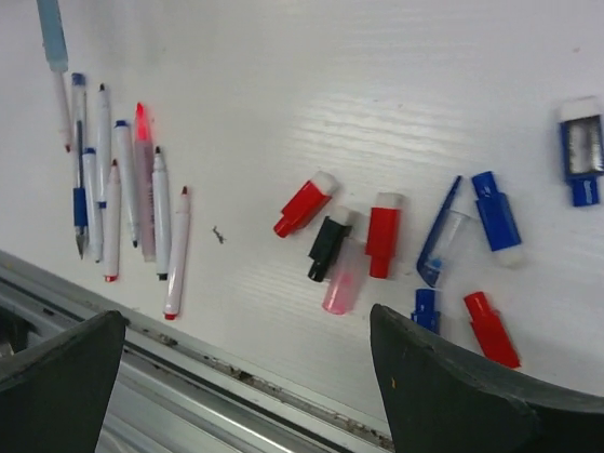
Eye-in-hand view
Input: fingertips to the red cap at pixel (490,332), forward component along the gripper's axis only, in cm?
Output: 1.0 cm.
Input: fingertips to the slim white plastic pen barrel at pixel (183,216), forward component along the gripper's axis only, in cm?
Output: 11.6 cm.
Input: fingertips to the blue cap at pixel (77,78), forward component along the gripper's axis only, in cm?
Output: 22.4 cm.
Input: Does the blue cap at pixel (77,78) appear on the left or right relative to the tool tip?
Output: Left.
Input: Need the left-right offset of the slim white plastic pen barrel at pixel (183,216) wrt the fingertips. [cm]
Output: Left 4.3 cm.
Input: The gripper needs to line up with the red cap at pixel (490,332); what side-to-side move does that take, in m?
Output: Right 0.102 m.
